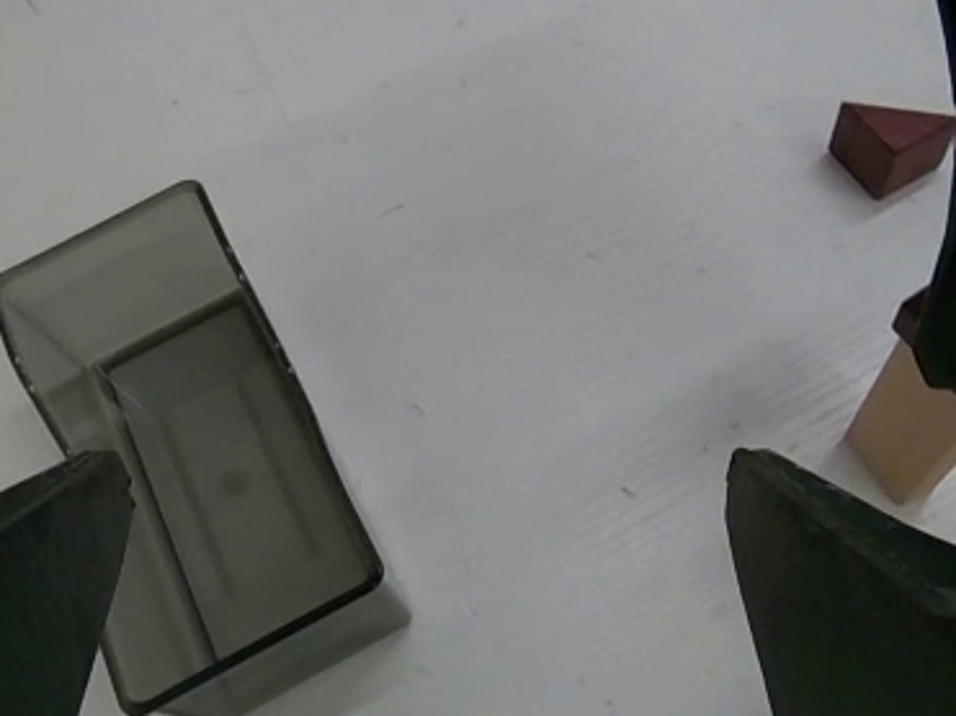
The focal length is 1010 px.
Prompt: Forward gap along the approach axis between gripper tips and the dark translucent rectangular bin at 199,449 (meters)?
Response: 0.126 m.

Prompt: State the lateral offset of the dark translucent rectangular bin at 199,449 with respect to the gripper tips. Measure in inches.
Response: Left by 3.5 in.

